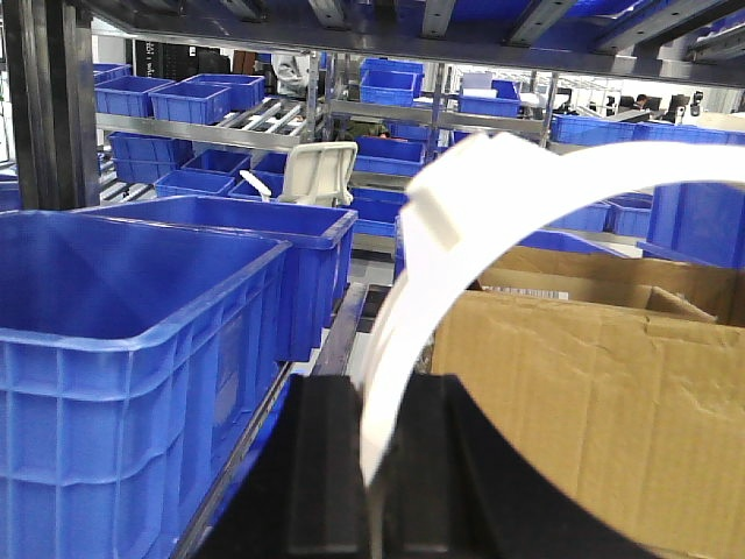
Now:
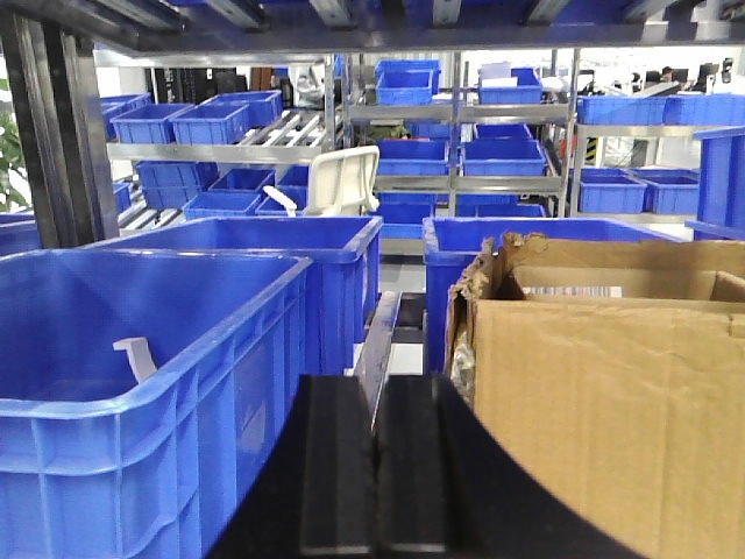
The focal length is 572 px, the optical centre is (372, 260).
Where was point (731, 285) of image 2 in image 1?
[663, 300]
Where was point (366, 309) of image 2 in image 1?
[334, 296]
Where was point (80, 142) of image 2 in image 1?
[71, 110]
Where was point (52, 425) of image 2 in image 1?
[75, 356]
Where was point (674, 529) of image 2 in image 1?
[587, 493]
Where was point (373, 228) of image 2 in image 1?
[348, 221]
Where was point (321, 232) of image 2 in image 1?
[299, 219]
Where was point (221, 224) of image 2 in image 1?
[201, 202]
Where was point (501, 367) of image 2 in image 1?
[456, 345]
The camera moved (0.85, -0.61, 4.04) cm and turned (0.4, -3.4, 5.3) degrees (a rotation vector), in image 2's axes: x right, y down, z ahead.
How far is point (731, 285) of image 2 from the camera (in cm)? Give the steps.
In image 1: (663, 300)
Lens distortion: small
Corrected for the turn = (663, 300) rotated by (-0.4, 3.4, -5.3) degrees = (710, 276)
Parallax in x = 710 - 731 = -21 px
Pixels from centre = 710 - 372 = 338 px
Depth = (focal length × move right - pixels from centre × move ahead) / parallax = (572 × 0.85 - 338 × 4.04) / (-21) = (486.2 - 1365.52) / (-21) = -879.32 / (-21) = 41.9 cm
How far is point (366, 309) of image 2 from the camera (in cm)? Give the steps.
In image 1: (334, 296)
Lens distortion: small
Corrected for the turn = (334, 296) rotated by (-0.4, 3.4, -5.3) degrees = (372, 302)
Parallax in y = 302 - 309 = -7 px, too small to triangulate
Depth by eye ≈ 86.8 cm
